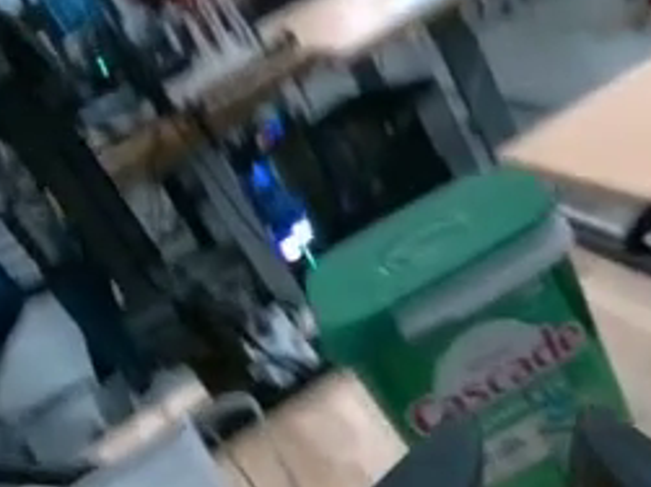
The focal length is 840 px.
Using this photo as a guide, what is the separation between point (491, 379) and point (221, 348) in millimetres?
401

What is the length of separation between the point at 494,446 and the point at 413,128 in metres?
2.330

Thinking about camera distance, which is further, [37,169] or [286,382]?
[286,382]

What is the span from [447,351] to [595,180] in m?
0.557

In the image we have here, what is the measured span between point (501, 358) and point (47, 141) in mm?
453

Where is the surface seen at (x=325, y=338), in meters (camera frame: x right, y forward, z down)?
(0.001, 0.500, 0.056)

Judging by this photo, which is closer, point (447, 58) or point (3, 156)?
point (3, 156)

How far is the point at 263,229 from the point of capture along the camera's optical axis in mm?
2356

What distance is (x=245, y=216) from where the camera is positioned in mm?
2337

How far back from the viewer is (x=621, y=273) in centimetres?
74.0

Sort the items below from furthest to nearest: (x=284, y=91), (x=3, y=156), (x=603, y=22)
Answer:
(x=603, y=22)
(x=284, y=91)
(x=3, y=156)

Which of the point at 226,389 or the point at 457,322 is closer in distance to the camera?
the point at 457,322

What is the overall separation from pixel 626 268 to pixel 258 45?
2.219 m

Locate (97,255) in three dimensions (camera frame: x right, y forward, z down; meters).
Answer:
(-0.201, 0.795, 0.012)

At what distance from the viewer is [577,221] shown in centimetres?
84.9

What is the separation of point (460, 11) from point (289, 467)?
2026mm

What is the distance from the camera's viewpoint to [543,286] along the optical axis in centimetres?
48.5

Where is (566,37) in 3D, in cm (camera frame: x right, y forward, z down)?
(116.1, 399.4, -98.8)

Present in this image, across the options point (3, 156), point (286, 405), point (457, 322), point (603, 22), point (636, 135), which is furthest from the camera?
point (603, 22)

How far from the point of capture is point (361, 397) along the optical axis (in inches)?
32.37

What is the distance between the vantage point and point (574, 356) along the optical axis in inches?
19.79

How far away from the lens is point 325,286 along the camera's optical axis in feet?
1.789

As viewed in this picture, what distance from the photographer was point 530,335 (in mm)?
494
